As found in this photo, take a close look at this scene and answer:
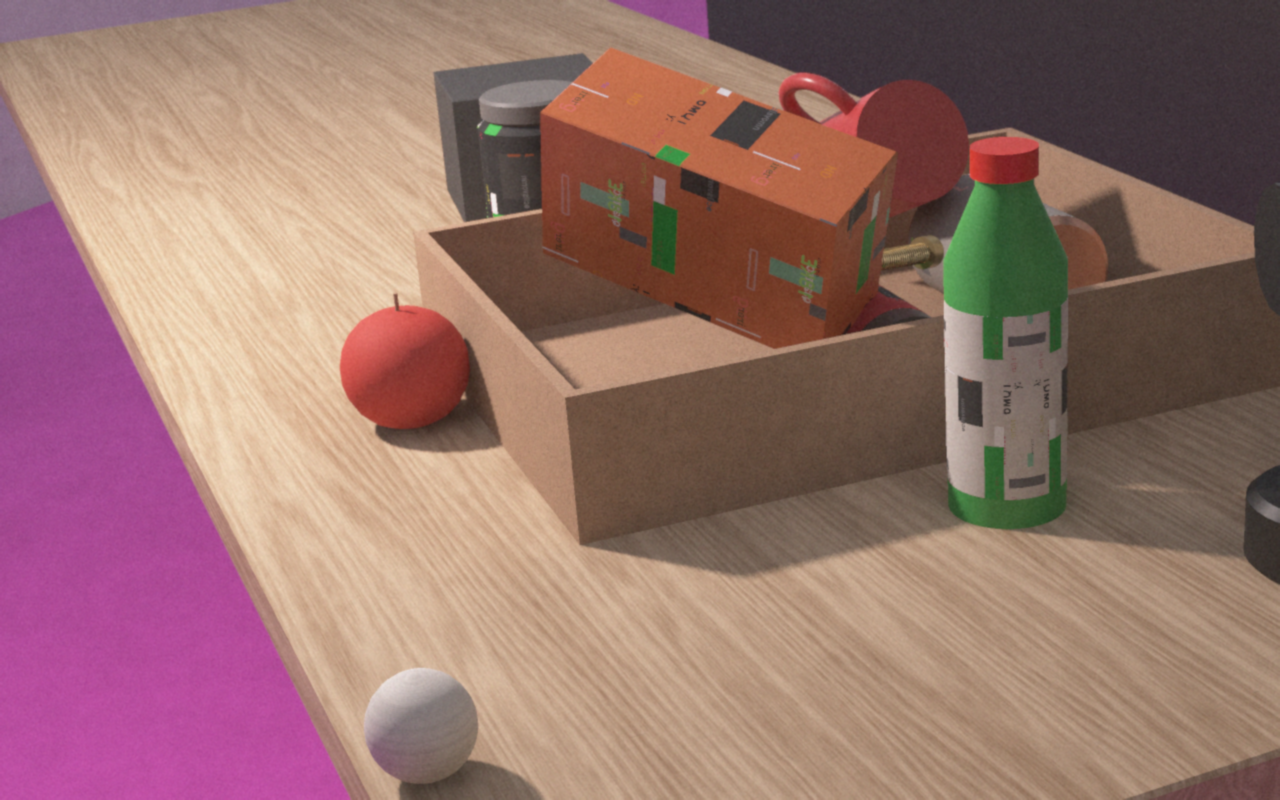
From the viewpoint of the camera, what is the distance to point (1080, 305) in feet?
3.143

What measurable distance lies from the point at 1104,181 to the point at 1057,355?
0.318 meters

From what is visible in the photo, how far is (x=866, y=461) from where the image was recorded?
946 mm

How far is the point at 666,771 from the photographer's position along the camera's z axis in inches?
28.51

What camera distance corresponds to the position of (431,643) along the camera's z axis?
2.724 ft

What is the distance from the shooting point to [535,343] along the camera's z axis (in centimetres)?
115.9

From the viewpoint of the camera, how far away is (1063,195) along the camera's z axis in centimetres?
119.7

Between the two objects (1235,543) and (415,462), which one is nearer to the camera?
(1235,543)

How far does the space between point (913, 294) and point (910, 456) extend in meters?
0.254

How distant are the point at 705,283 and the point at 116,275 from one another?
1.815 feet

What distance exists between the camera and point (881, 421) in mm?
941

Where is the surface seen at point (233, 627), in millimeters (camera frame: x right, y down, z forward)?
(-461, 258, 2194)

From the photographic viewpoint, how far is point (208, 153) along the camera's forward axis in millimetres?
1678

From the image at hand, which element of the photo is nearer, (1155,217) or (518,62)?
(1155,217)

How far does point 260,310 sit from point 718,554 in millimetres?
492

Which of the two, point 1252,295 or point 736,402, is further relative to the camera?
point 1252,295

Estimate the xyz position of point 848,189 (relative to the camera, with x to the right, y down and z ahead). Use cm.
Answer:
(10.1, -10.2, 93.5)

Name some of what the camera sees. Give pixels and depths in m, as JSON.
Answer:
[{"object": "box", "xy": [714, 201], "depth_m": 0.948}, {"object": "ball", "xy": [421, 726], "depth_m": 0.706}]
